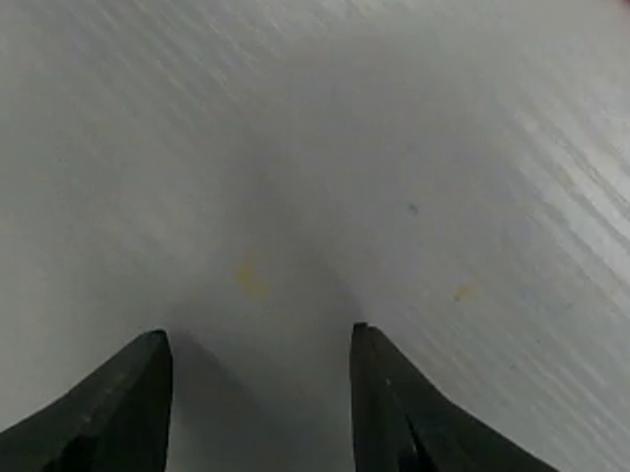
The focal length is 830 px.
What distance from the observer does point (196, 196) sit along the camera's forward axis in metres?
0.143

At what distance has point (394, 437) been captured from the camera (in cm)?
9.3

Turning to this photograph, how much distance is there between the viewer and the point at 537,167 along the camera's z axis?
139mm

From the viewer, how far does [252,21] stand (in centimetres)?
13.6

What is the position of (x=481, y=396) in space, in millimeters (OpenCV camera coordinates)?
(30, 29, 148)

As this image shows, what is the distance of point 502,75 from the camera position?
0.136 meters

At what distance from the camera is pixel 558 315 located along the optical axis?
0.473 ft

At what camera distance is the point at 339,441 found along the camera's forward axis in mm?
151

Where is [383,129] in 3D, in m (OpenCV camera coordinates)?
(0.011, -0.018, 0.139)

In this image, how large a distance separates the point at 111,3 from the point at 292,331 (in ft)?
0.211

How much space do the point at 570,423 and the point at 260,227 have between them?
0.066 meters

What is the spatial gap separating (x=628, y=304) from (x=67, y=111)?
4.03 inches

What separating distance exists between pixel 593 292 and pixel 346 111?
5.3cm

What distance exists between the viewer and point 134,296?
0.147 m

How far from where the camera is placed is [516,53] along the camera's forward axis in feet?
0.443

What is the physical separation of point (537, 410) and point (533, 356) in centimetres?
1.0

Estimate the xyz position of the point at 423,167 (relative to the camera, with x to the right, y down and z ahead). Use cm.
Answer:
(1.8, -1.2, 14.0)
